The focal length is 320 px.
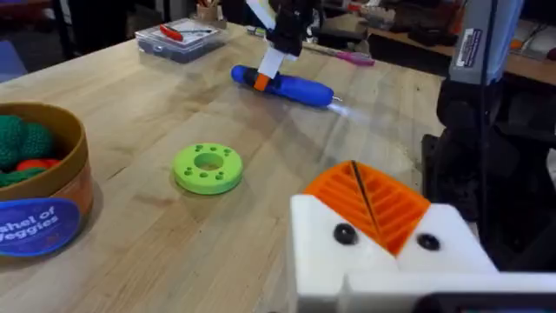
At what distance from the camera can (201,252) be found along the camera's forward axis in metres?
0.325

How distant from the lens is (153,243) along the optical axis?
0.325 m

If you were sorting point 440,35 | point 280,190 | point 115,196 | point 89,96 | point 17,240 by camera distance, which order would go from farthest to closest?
point 440,35
point 89,96
point 280,190
point 115,196
point 17,240

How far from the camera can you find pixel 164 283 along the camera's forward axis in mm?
293

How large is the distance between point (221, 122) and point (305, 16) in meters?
0.231

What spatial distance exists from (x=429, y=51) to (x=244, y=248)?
182.4 centimetres

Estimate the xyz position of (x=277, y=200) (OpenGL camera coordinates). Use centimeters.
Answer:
(0.3, -5.2, -40.2)

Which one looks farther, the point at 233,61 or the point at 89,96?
the point at 233,61

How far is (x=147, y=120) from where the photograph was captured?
0.506 metres

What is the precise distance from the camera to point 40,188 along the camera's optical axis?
0.249 m

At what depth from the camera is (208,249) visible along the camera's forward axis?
1.080ft

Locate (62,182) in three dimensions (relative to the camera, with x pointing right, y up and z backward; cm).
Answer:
(-17.9, -1.9, -26.5)

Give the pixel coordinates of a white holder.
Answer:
[348,248]

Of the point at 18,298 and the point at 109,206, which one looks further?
the point at 109,206

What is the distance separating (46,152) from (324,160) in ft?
1.143

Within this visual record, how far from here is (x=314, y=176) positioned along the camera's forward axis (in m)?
0.450

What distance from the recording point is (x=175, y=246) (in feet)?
1.071

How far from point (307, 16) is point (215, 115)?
234mm
